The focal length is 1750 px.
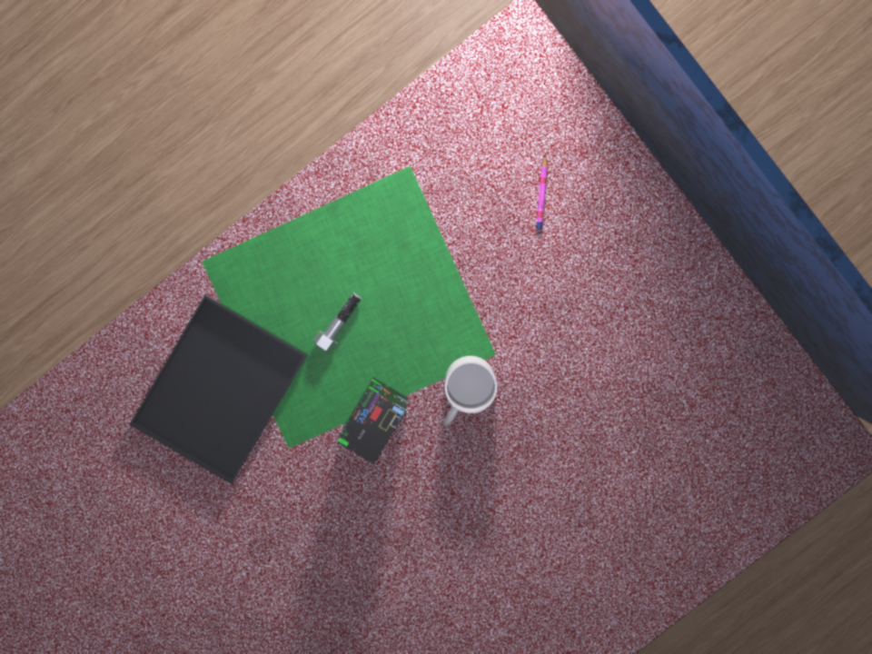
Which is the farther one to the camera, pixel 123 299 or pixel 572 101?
pixel 123 299

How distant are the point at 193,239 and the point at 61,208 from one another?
26.2 centimetres

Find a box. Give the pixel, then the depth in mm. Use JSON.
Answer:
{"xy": [373, 421], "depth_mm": 2600}

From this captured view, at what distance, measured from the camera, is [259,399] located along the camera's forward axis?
2.767 meters

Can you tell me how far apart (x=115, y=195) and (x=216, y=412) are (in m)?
0.786

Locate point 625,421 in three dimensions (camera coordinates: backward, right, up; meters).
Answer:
(-2.769, 0.299, -0.149)

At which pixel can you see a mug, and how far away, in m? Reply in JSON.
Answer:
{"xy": [469, 386], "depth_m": 2.762}

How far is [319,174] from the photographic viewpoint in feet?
8.995

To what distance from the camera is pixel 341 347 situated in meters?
2.762

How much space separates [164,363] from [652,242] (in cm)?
78.7

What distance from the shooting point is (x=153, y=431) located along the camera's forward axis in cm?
277.2

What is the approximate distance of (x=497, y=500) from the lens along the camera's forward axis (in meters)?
2.780

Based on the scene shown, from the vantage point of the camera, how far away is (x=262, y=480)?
2.780 meters

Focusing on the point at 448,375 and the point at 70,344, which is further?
the point at 70,344

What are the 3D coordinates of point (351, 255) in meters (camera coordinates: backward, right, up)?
(-2.751, -0.133, 0.112)

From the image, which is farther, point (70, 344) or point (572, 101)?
point (70, 344)

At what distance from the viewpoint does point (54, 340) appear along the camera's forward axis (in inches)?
134.53

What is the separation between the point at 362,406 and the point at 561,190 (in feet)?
1.551

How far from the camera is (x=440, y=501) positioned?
9.124 ft
